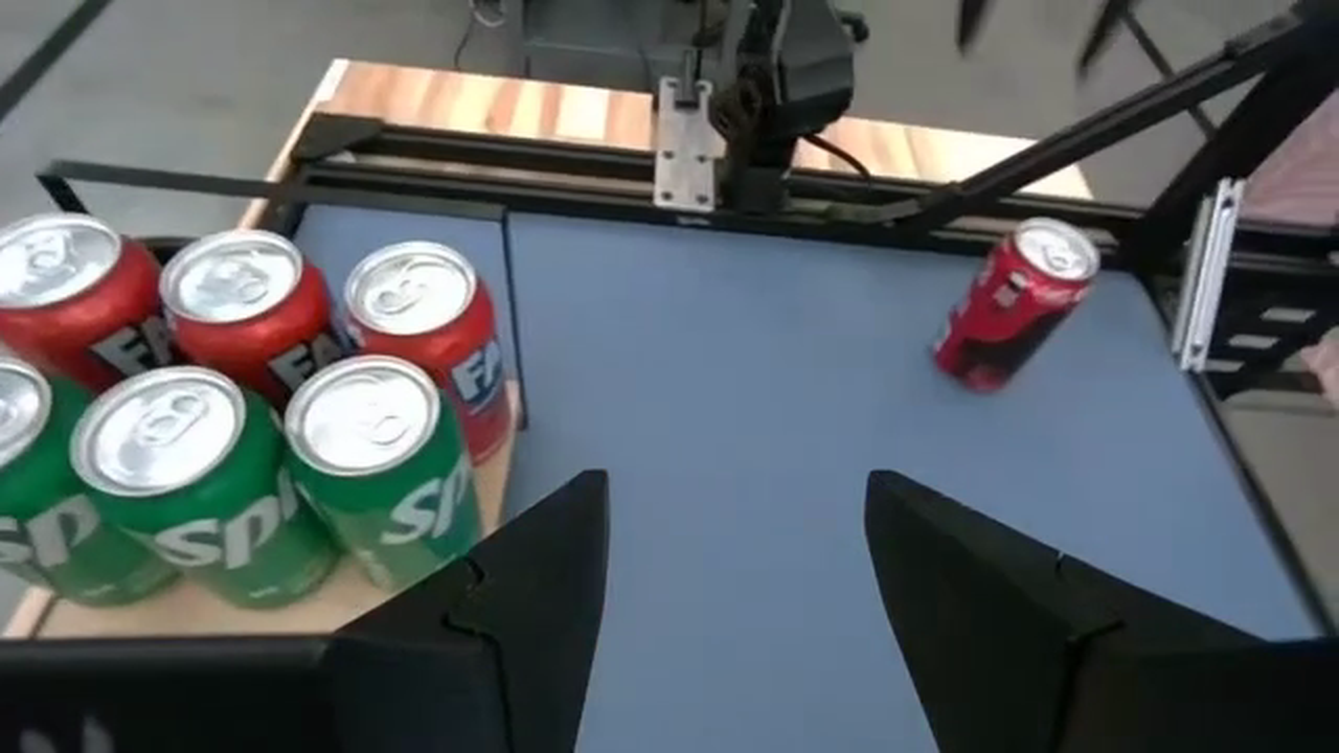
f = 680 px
> For horizontal centring in the photo, must the green can @ (x=178, y=440) travel left or right?
right
> If the green can @ (x=178, y=440) stays put, which way does the red Coca-Cola can @ (x=1030, y=285) go to reach it, right or left?
left
> Is the 9 centimeters opening of the gripper wide enough for the red Coca-Cola can @ (x=1030, y=285)? Return a boolean.
true
> which direction in depth does the red Coca-Cola can @ (x=1030, y=285) travel to get to the green can @ (x=178, y=440): farther from the camera or closer to it?
closer
